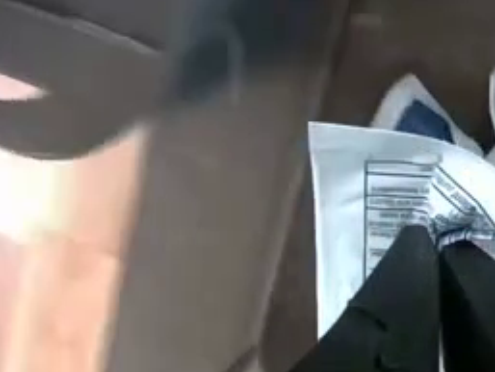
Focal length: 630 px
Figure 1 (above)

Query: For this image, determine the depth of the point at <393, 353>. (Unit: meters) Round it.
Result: 0.06
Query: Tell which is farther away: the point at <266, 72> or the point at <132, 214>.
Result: point at <132, 214>
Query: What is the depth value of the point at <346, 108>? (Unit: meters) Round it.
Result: 0.18
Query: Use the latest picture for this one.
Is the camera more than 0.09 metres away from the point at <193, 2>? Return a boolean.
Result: true
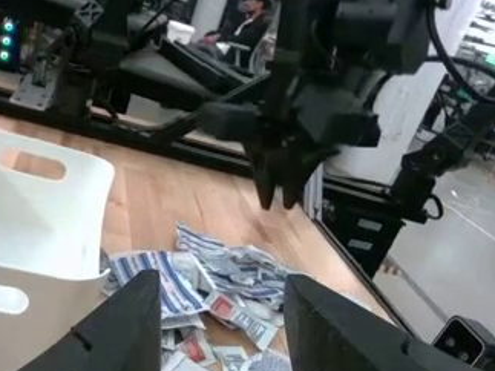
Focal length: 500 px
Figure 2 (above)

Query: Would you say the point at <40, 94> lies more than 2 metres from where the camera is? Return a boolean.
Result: false
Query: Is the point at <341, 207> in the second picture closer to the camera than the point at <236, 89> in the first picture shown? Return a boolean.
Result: false
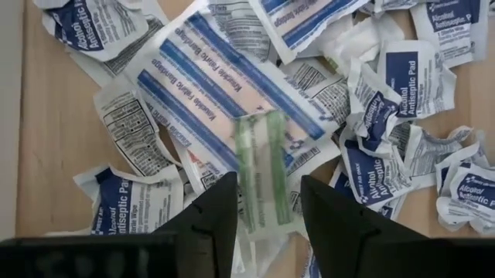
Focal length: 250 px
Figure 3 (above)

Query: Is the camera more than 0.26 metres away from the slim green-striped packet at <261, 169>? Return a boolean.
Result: false
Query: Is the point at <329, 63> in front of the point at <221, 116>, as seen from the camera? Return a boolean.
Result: false
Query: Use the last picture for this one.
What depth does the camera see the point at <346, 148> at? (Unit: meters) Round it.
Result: 0.13
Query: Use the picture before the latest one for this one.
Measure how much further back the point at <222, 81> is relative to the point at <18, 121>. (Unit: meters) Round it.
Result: 0.42
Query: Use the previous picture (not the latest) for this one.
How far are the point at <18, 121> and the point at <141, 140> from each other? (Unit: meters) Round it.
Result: 0.19
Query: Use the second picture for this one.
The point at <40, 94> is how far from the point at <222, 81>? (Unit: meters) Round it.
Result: 0.46
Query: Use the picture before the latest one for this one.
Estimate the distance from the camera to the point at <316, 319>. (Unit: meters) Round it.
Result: 0.09
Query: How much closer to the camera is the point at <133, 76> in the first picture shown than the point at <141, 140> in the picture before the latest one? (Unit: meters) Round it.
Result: 0.57
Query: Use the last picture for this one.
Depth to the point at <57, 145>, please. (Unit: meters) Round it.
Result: 0.12
